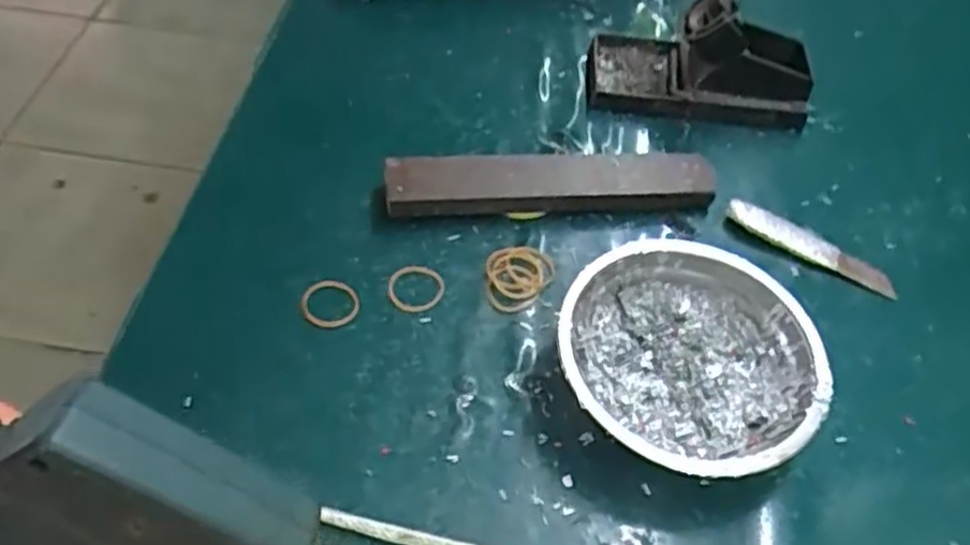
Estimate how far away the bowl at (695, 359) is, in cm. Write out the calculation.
Edge pixels: (558, 358), (828, 358)
Actual span ~ 13.4 cm
Apparent span = 828 - 558 = 270 px
Focal length ~ 770 px
Depth = focal length * actual span / apparent span = 770 * 13.4 / 270 = 38.2 cm
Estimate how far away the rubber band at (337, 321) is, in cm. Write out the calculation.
Edge pixels: (300, 304), (360, 304)
Actual span ~ 3.2 cm
Apparent span = 360 - 300 = 60 px
Depth = focal length * actual span / apparent span = 770 * 3.2 / 60 = 41.1 cm
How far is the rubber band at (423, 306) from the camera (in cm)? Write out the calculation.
Edge pixels: (387, 289), (445, 289)
Actual span ~ 3.2 cm
Apparent span = 445 - 387 = 58 px
Depth = focal length * actual span / apparent span = 770 * 3.2 / 58 = 42.5 cm
